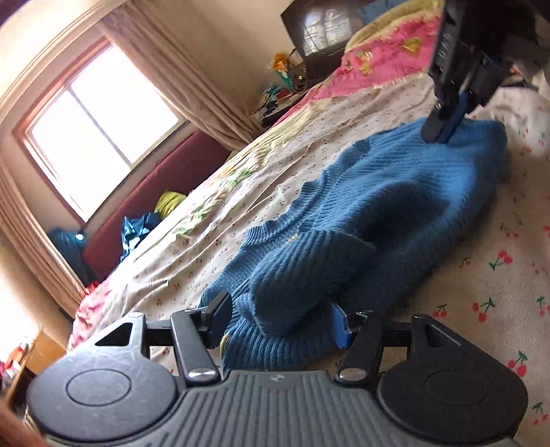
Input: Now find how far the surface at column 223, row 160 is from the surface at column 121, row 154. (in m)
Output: 1.02 m
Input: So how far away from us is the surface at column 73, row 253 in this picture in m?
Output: 1.79 m
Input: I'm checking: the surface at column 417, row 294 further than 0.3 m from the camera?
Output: No
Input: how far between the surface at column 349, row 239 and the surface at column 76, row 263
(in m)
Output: 2.51 m
